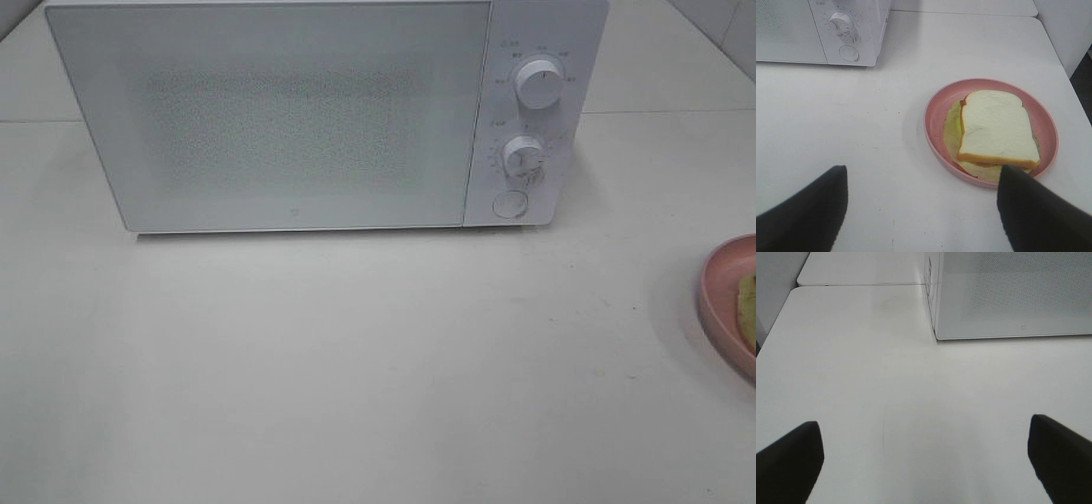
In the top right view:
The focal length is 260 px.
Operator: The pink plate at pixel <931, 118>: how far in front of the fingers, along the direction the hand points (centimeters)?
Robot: about 30.7 centimeters
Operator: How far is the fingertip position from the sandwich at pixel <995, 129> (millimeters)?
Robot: about 280 millimeters
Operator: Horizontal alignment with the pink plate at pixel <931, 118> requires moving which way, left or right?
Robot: right
